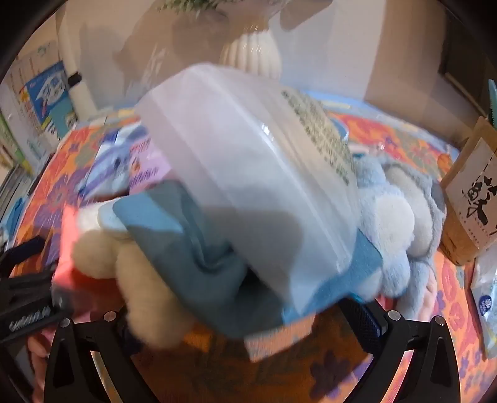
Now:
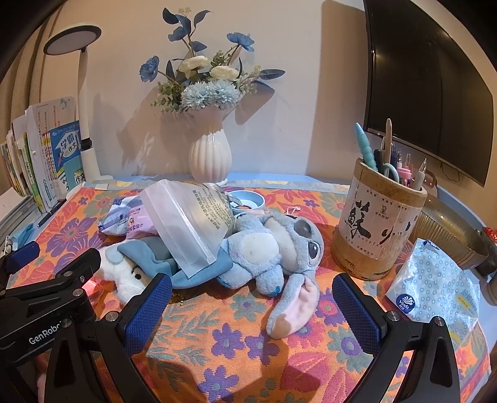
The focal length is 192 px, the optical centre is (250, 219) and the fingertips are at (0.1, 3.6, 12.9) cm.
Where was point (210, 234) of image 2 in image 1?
[339, 200]
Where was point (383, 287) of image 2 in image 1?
[467, 275]
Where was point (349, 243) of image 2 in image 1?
[461, 222]
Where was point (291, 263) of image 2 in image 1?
[421, 249]
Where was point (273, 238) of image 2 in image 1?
[410, 208]
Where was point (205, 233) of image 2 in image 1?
[329, 198]
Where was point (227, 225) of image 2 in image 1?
[355, 175]
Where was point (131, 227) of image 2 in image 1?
[137, 178]
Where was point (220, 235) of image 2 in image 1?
[354, 201]
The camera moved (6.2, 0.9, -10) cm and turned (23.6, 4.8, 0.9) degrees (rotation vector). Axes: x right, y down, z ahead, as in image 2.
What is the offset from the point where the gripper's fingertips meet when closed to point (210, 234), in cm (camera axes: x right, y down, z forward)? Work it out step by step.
Match in image 1: (339, 200)
Lens distortion: small
With the camera's turn undone = (339, 200) rotated by (-23.6, -4.8, -0.9) degrees = (324, 279)
Disparity in x = 324 − 210 = 114 px
Pixels from centre = 324 − 250 = 74 px
Depth = (focal length × move right − pixels from centre × move ahead) / disparity = (192 × 6.2 − 74 × (-10)) / 114 = (1190.4 − (-740)) / 114 = 1930.4 / 114 = 16.9 cm
Right of the camera = (x − centre x) × depth / focal length = (210 − 250) × 16.9 / 192 = -3.5 cm
Down from the camera = (y − centre y) × depth / focal length = (234 − 219) × 16.9 / 192 = 1.3 cm
Offset = (right, down, depth) − fingertips = (-3.5, 1.3, 16.9) − (0.1, 3.6, 12.9) = (-3.6, -2.3, 4.0) cm
Would closing now pinch that exact spot? no
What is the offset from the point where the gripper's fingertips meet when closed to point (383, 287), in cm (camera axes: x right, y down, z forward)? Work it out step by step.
Match in image 1: (467, 275)
Lens distortion: too large to triangulate
Depth ≈ 17.9 cm
Right of the camera ≈ 15.9 cm
Down from the camera ≈ 8.1 cm
Offset = (right, down, depth) − fingertips = (15.9, 8.1, 17.9) − (0.1, 3.6, 12.9) = (15.8, 4.5, 5.0) cm
Would closing now pinch that exact spot? no
